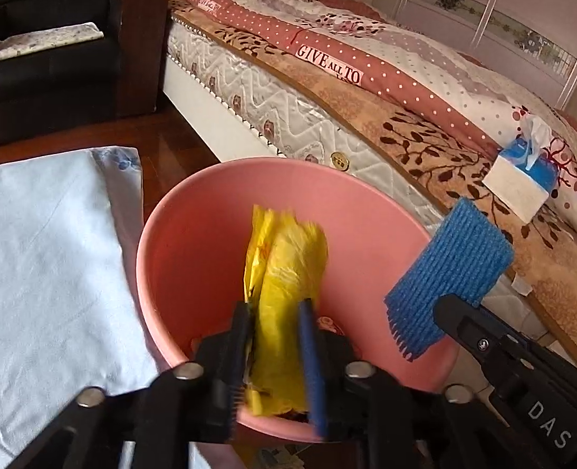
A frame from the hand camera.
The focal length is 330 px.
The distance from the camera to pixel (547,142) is 0.347 m.
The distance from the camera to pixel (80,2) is 0.997 m.
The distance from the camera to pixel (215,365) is 0.083 m.
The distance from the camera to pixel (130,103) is 1.155 m.
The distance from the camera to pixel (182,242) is 0.232 m.
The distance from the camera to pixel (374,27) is 0.702 m.
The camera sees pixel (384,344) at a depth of 0.290 m.
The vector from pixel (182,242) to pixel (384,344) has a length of 0.205 m.
